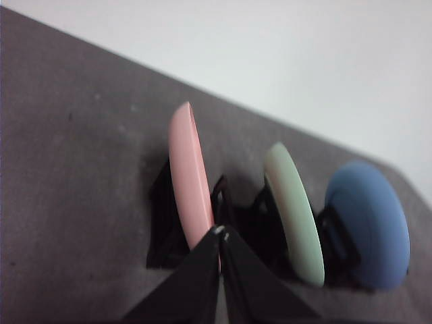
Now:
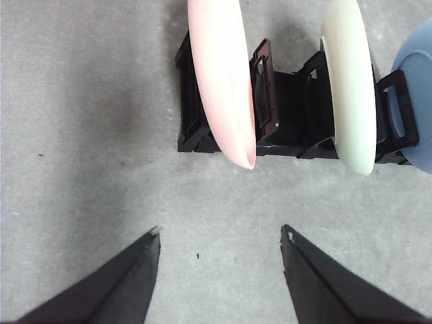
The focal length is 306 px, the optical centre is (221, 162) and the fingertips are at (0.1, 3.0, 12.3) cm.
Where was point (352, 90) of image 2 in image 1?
[292, 204]
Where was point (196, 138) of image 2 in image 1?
[165, 249]
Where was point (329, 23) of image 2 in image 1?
[269, 163]
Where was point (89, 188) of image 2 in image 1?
[55, 298]
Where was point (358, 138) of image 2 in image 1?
[305, 243]
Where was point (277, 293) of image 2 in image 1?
out of view
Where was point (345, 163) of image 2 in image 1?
[301, 272]
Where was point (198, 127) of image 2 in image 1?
[169, 234]
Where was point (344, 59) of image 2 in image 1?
[282, 182]
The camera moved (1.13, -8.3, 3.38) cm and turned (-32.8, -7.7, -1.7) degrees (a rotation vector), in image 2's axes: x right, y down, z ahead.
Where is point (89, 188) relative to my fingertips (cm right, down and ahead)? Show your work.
In image 1: (55, 298)
Lens distortion: small
Without the rotation = (55, 298) rotated by (32.8, 7.7, 1.7) degrees = (114, 108)
Parallax in y = 108 − 188 = -80 px
Pixels from centre = 108 − 162 = -54 px
Depth = (focal length × move down − pixels from centre × move ahead) ÷ parallax = (306 × (-8.3) − (-54) × 3.38) ÷ (-80) = (-2539.8 − (-182.52)) ÷ (-80) = -2357.28 ÷ (-80) = 29.5 cm
Right of the camera = (x − centre x) × depth ÷ focal length = (89 − 221) × 29.5 ÷ 306 = -12.7 cm
Down from the camera = (y − centre y) × depth ÷ focal length = (188 − 162) × 29.5 ÷ 306 = 2.5 cm
Offset = (right, down, depth) − fingertips = (-12.7, 2.5, 29.5) − (0.1, 3.0, 12.3) = (-12.8, -0.5, 17.2) cm
Would closing now pinch that exact spot? no
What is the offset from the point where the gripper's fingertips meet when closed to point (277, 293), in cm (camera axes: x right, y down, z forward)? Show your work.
In image 1: out of view, so can't triangulate
Estimated depth ≈ 34.4 cm
Right of the camera = (x − centre x) × depth ÷ focal length = (277 − 221) × 34.4 ÷ 306 = 6.3 cm
Down from the camera = (y − centre y) × depth ÷ focal length = (293 − 162) × 34.4 ÷ 306 = 14.7 cm
Offset = (right, down, depth) − fingertips = (6.3, 14.7, 34.4) − (0.1, 3.0, 12.3) = (6.2, 11.7, 22.1) cm
Would closing now pinch that exact spot? no
